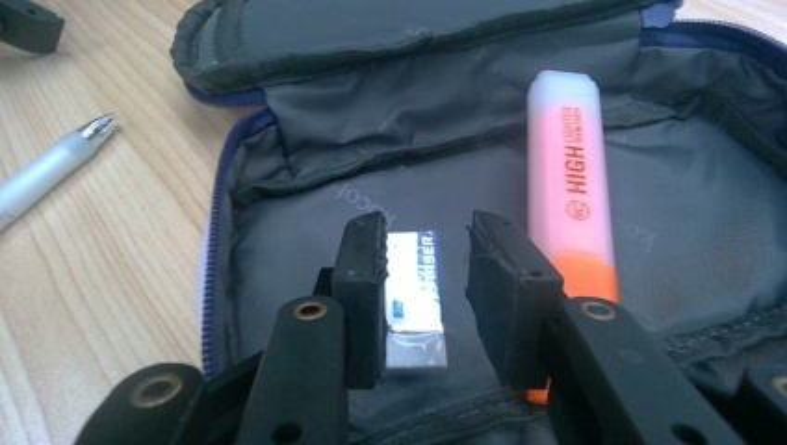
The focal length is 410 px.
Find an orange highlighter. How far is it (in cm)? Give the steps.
Pixel: (568, 227)
Endpoints: (529, 191), (605, 183)
Size in pixels = √((605 − 529)² + (191 − 183)²) = 76 px
Real size ≈ 2.4 cm
Distance = focal length × real size ÷ size in pixels = 410 × 2.4 ÷ 76 = 12.9 cm
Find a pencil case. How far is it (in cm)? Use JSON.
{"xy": [381, 86], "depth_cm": 15.7}
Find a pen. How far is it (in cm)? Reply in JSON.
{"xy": [25, 188], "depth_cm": 15.1}
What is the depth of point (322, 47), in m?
0.15
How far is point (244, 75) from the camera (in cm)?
14.4
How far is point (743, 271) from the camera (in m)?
0.13
